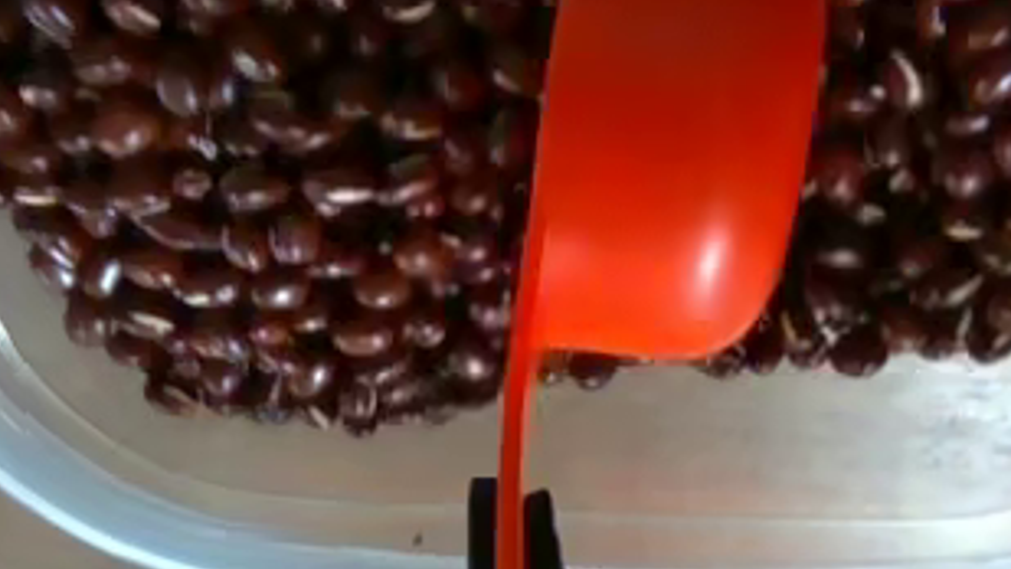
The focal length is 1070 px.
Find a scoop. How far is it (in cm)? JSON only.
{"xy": [691, 1], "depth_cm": 9.8}
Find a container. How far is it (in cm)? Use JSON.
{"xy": [937, 495], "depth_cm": 22.3}
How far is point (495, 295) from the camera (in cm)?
13.0
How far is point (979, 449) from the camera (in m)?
0.212
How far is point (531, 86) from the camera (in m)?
0.111
